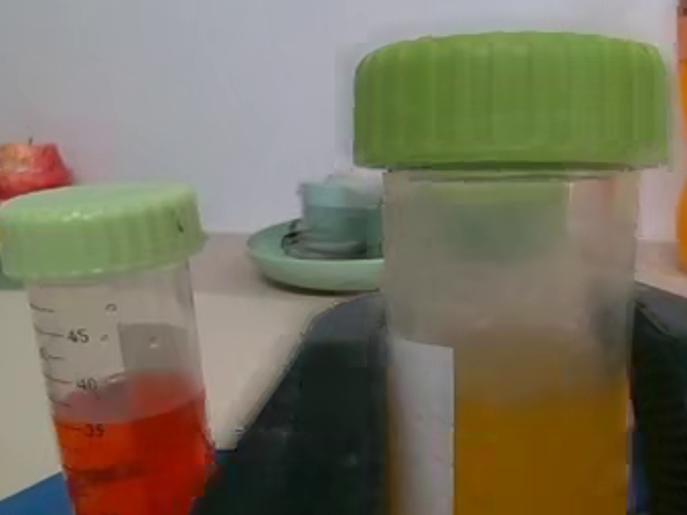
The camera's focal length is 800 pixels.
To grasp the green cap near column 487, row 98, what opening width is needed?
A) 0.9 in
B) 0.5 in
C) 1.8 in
B
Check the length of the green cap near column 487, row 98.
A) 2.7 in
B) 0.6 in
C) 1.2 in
C
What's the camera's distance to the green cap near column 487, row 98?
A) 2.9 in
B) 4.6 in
A
